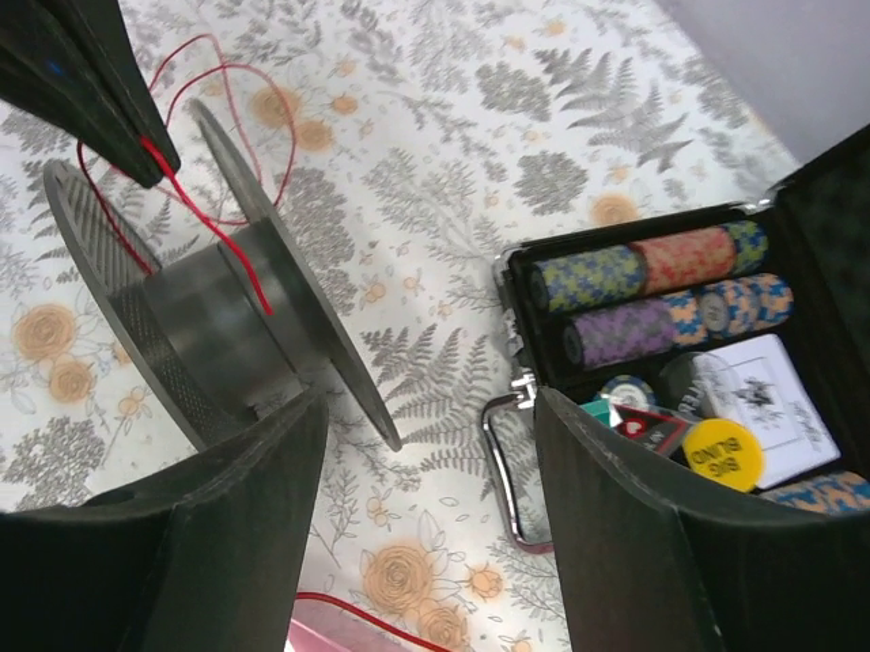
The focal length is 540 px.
Q: If the purple cylinder at 630,332 were moved halfway toward the spool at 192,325, would it then be left of the spool in the camera's view?
A: No
Q: Say someone nudges the spool straight away from the middle of the picture. Would it slide right or left?
A: Left
Q: Is the claim 'the spool is nearer the camera than the purple cylinder at 630,332' true?
A: Yes
Q: If the rule is 'grab the spool unless it is farther from the camera than the purple cylinder at 630,332', should the spool be grabbed?
A: Yes
